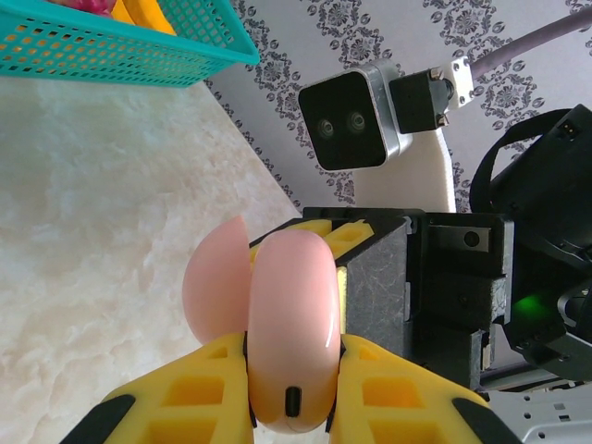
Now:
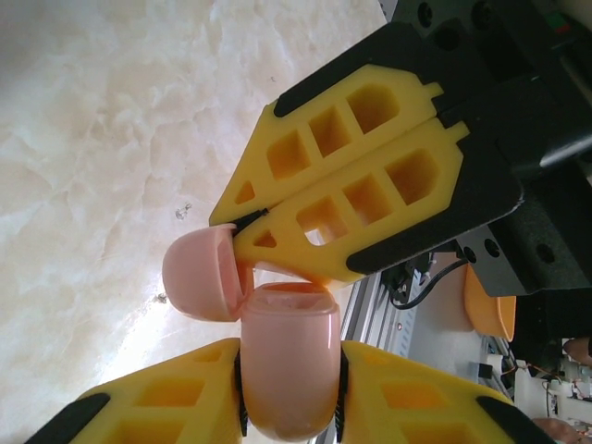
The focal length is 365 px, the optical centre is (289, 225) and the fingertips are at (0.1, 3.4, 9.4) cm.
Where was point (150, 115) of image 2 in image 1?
[62, 352]
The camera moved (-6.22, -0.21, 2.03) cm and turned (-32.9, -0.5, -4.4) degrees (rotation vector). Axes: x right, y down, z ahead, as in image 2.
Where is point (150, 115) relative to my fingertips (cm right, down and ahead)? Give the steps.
Same point in image 1: (62, 352)
Lens distortion: small
With the camera's turn undone = (62, 352) rotated by (32.9, 0.5, 4.4) degrees = (69, 118)
Parallax in x = 69 - 150 = -81 px
Pixels from centre = 69 - 289 = -220 px
Depth = (focal length × move right - pixels from centre × move ahead) / parallax = (365 × (-6.22) - (-220) × 2.03) / (-81) = (-2270.3 - (-446.6)) / (-81) = -1823.7 / (-81) = 22.5 cm
Right of the camera = (x - centre x) × depth / focal length = (150 - 289) × 22.5 / 365 = -8.6 cm
Down from the camera = (y - centre y) × depth / focal length = (115 - 225) × 22.5 / 365 = -6.8 cm
Offset = (right, down, depth) - fingertips = (-8.6, -6.8, 22.5) - (0.1, 3.4, 9.4) = (-8.7, -10.2, 13.1) cm
Is that point where the fingertips would close? no
